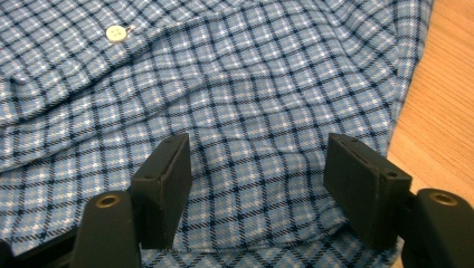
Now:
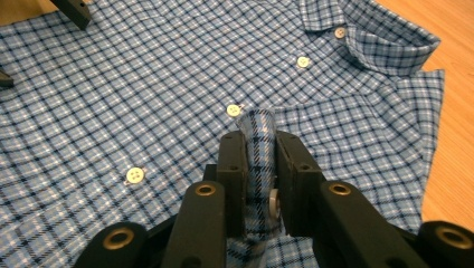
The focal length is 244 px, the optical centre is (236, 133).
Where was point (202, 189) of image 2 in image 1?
on the gripper
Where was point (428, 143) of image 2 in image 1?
[408, 51]
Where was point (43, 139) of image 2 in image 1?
out of view
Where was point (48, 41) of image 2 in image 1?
out of view
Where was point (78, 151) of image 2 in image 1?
out of view
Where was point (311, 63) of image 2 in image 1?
out of view
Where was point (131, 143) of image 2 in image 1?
out of view
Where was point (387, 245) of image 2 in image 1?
on the gripper
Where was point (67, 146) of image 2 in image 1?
out of view
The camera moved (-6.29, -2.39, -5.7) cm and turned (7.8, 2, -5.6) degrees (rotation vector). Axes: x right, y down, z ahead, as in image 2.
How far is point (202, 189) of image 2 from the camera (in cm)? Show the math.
In image 1: it moves with the camera, so can't triangulate
Estimated depth: about 7.1 cm
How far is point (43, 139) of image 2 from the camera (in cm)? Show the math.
In image 1: out of view, so can't triangulate
Estimated depth: about 16.2 cm
